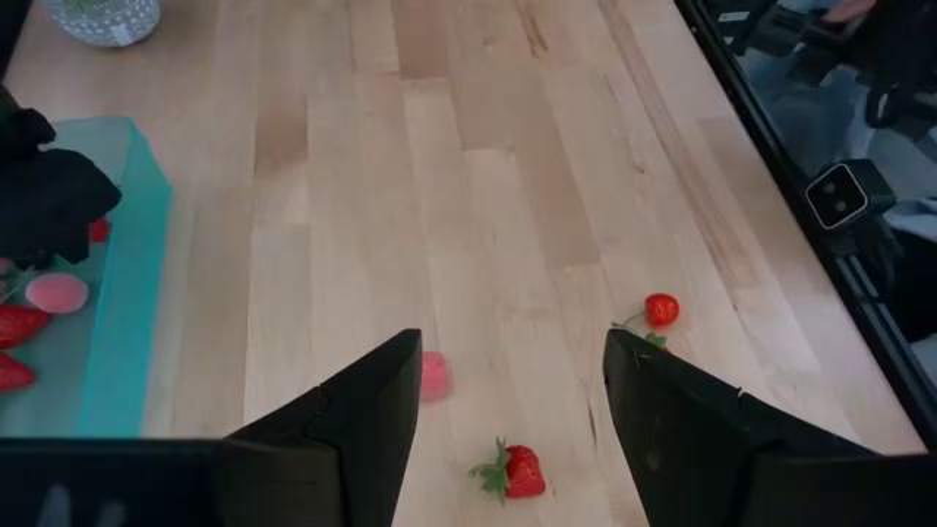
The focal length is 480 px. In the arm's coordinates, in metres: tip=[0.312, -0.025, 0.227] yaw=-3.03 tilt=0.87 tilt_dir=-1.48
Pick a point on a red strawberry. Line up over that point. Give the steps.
Red strawberry: pixel (24, 321)
Where the gripper would land: (481, 472)
Error right in the picture ≈ -0.323 m
Error up in the picture ≈ 0.094 m
Picture right, in the arm's axes = (cos(yaw), sin(yaw)) = (cos(-3.03), sin(-3.03)) = (-0.994, -0.111)
Picture up, in the arm's axes = (-sin(yaw), cos(yaw)) = (0.111, -0.994)
Move = error right * picture right + error up * picture up = -0.323 * (-0.994, -0.111) + 0.094 * (0.111, -0.994) = (0.331, -0.058) m
New position = tip + move = (0.312, -0.025) + (0.331, -0.058) = (0.643, -0.083) m
Length of the move = sqrt(0.331^2 + (-0.058)^2) = 0.336 m
Lined up to begin with (within 0.02 m)? 0.336 >= 0.02, so no
